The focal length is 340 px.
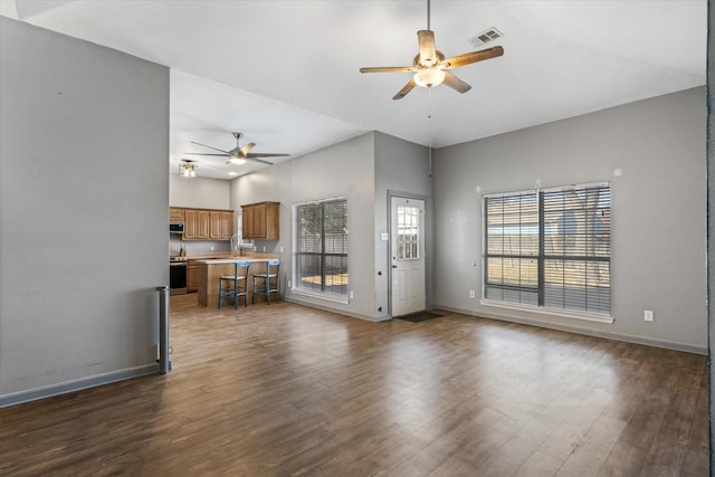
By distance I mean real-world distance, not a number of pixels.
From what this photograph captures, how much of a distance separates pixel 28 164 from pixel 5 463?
2246 mm

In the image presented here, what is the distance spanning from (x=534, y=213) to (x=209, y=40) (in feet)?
16.3

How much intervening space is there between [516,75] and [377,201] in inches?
105

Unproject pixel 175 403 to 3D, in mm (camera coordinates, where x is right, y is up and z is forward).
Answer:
(-1485, -1352, 2809)

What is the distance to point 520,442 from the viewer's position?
7.43 ft

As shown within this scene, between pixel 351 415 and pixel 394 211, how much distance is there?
12.9 ft

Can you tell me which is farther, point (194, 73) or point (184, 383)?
point (194, 73)

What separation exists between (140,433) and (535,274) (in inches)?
210

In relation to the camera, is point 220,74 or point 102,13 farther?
point 220,74

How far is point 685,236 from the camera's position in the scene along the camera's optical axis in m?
4.10

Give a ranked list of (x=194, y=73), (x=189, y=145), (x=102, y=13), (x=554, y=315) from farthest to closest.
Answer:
(x=189, y=145) → (x=554, y=315) → (x=194, y=73) → (x=102, y=13)

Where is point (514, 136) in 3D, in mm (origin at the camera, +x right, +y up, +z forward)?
(2571, 1665, 5625)

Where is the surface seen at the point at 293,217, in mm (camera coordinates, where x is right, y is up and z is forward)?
(-1422, 470, 7602)

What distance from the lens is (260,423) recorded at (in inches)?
98.3

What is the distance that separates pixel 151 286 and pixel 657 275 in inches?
233

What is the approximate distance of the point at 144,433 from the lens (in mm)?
2359

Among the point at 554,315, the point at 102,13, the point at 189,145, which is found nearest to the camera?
the point at 102,13

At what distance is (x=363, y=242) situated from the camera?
5.93 metres

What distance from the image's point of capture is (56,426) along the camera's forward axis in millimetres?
2469

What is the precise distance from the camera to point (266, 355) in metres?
3.98

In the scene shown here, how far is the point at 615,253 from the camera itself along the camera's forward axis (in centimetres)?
463

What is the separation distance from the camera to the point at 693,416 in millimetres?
2588

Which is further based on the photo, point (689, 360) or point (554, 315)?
point (554, 315)
